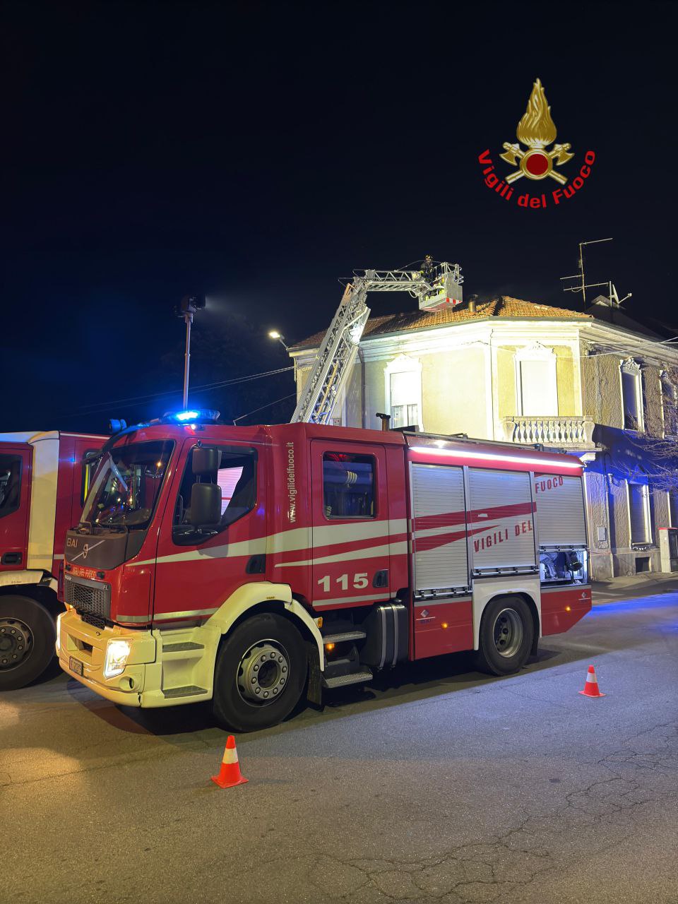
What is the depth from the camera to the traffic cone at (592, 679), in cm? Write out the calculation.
Edges: (592, 664), (592, 698)
Real size across the line of sight: about 37.7 cm
Apparent size = 698 - 664 = 34 px
Focal length: about 640 px
Distance from the camera = focal length * real size / apparent size = 640 * 37.7 / 34 = 709.6 cm
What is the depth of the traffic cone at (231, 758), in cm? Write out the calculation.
Edges: (229, 735), (243, 784)
Real size across the line of sight: about 38.2 cm
Apparent size = sqrt((243 - 229)^2 + (784 - 735)^2) = 51 px
Distance from the camera = focal length * real size / apparent size = 640 * 38.2 / 51 = 479.4 cm
